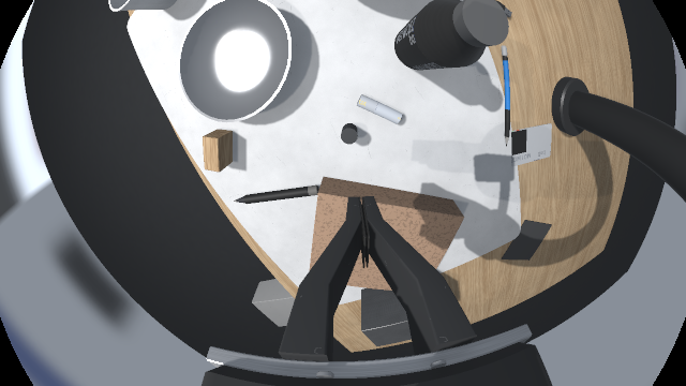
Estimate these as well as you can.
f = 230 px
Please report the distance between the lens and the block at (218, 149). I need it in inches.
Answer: The block at (218, 149) sits about 9.3 in away.
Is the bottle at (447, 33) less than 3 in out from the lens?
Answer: No
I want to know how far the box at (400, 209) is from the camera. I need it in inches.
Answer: Looks like 10.0 in.
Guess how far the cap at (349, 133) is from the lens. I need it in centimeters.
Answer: Maybe 23.2 cm.
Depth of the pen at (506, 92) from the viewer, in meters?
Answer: It's roughly 0.211 m from the lens.
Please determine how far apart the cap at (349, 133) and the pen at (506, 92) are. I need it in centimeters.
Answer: roughly 20.6 cm
